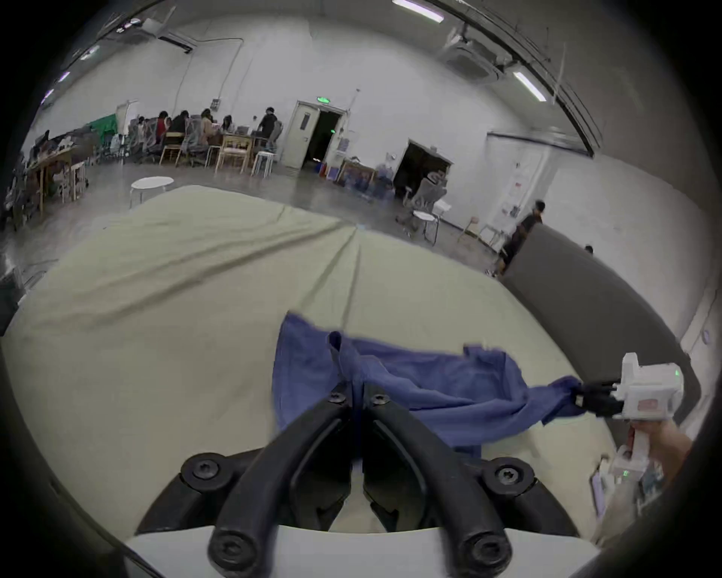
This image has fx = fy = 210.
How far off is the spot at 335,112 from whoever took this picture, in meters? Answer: 4.74
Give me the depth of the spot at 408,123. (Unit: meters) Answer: 5.06
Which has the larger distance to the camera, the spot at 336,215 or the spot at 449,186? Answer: spot at 449,186
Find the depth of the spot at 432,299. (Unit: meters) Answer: 0.66
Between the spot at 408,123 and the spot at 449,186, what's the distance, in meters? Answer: 2.51
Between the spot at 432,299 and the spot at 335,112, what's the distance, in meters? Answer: 6.61
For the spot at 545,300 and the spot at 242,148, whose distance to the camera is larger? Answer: spot at 242,148
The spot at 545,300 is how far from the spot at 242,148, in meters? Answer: 5.00
